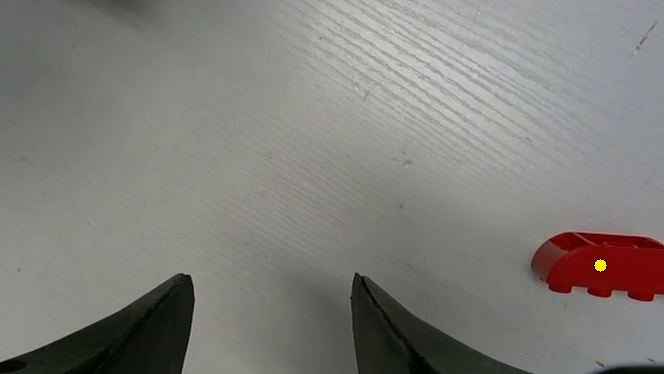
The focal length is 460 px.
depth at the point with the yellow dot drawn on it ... 19 cm
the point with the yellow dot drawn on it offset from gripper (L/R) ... right by 14 cm
